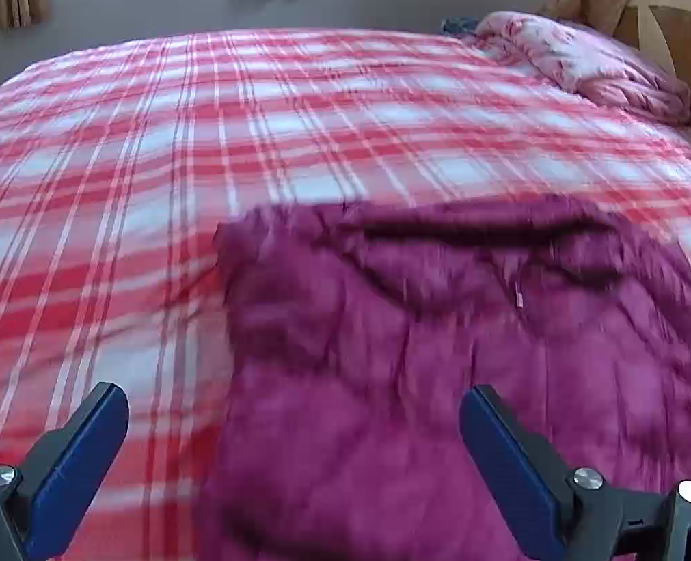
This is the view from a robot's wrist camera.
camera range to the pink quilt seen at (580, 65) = 0.804 metres
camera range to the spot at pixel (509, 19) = 0.992 metres
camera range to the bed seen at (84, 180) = 0.385 metres
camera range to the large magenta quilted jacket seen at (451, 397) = 0.203 metres
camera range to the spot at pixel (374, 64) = 0.787 metres
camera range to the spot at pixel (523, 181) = 0.452 metres
